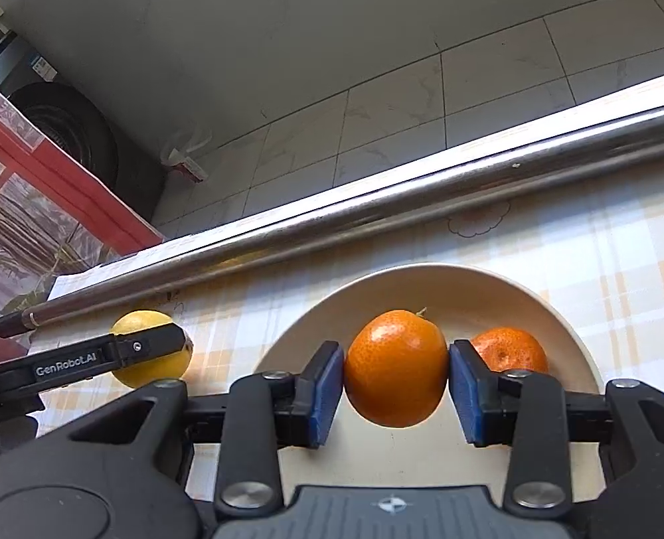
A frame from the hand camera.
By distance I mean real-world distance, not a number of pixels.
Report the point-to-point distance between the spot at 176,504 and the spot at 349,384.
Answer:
0.080 metres.
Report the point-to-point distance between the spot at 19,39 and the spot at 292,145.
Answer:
1.014 metres.
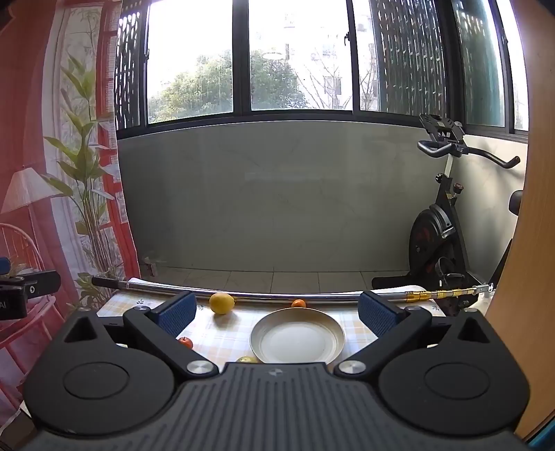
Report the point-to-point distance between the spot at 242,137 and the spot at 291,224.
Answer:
0.612 metres.
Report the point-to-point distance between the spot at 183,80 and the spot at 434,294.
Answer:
1.849 metres.
